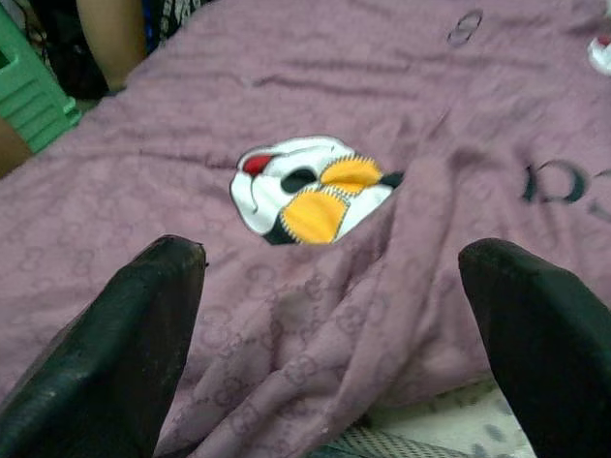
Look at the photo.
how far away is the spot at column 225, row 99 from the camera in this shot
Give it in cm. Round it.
34
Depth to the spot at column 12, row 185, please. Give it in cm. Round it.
27
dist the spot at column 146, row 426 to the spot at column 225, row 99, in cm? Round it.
31
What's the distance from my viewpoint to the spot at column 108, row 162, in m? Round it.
0.28
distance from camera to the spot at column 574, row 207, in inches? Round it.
7
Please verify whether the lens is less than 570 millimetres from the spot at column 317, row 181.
yes
